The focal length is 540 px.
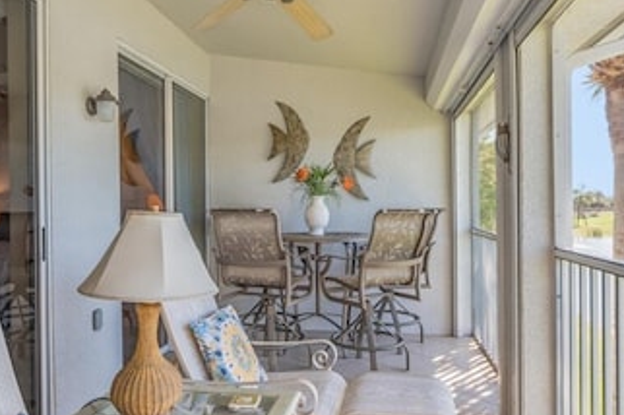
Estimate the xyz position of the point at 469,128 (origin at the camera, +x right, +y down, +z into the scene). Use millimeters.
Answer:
(1576, -773, 5452)

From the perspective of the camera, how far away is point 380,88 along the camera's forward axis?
5.38 metres

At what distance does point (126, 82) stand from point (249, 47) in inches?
59.3

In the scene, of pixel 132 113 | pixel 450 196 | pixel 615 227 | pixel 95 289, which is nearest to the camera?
pixel 95 289

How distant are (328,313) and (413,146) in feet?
6.06

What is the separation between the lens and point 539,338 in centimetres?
268

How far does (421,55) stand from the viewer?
4.64m

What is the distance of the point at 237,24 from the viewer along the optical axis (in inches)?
170

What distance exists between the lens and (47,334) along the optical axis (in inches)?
108

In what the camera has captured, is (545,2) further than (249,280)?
No

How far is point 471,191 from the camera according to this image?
5424 mm

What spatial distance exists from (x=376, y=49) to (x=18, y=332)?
336 cm

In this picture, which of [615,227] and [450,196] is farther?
[450,196]

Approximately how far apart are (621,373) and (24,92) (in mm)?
2940

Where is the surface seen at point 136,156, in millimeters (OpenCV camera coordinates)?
(-1279, -369, 4000)

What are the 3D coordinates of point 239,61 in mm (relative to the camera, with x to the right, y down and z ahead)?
(-713, -1432, 5421)

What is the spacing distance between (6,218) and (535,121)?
2.59m

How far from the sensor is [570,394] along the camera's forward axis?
260cm

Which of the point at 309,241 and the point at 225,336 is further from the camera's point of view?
the point at 309,241

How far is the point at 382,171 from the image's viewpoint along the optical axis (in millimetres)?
5387

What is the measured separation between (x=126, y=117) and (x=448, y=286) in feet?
10.9

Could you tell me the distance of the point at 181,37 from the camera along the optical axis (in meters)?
4.64

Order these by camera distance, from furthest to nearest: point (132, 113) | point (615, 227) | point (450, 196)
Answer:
point (450, 196) > point (132, 113) > point (615, 227)
